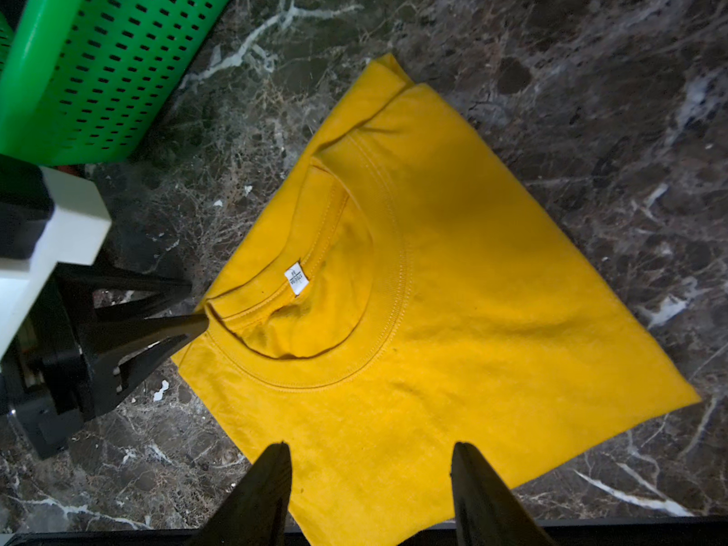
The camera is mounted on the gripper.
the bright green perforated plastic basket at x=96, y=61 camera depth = 167 mm
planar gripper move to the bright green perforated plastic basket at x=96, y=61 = 150 mm left, 112 mm up
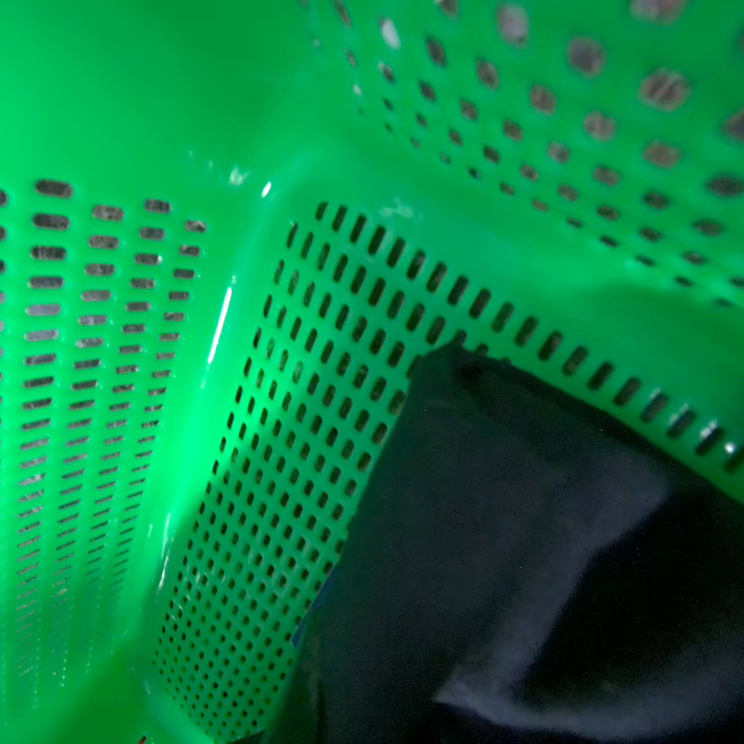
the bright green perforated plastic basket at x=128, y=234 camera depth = 99 mm
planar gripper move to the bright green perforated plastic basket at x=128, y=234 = 53 mm left, 72 mm up
